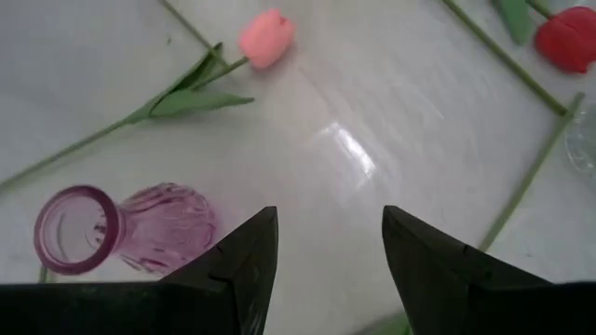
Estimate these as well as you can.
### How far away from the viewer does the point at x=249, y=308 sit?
6.9 cm.

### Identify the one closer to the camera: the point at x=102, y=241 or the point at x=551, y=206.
The point at x=102, y=241.

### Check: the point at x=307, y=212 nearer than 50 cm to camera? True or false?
True.

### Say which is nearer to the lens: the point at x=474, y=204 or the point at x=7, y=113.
The point at x=474, y=204.

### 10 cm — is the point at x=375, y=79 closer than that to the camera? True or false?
False.

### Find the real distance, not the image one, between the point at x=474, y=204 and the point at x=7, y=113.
40.6 cm.

